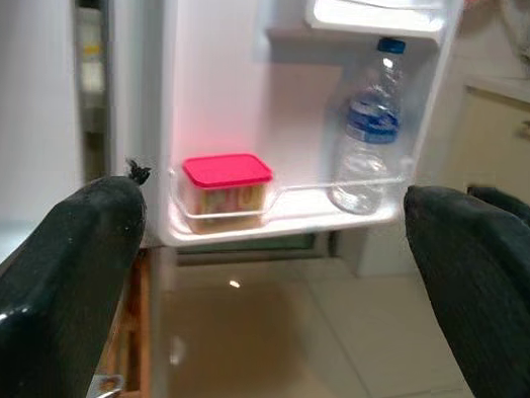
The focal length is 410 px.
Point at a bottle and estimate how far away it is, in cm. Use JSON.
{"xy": [370, 127], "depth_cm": 45.5}
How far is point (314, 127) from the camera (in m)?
0.478
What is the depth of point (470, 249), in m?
0.073
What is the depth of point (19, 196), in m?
0.407
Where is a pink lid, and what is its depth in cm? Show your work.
Location: (238, 169)
Endpoints: (188, 175), (268, 167)
Span in pixels = sqrt((268 - 188)**2 + (175 - 167)**2) = 80 px
Real span ~ 8.6 cm
Distance = focal length * real span / span in pixels = 410 * 8.6 / 80 = 44.1 cm
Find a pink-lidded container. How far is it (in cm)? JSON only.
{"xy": [219, 184], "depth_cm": 39.8}
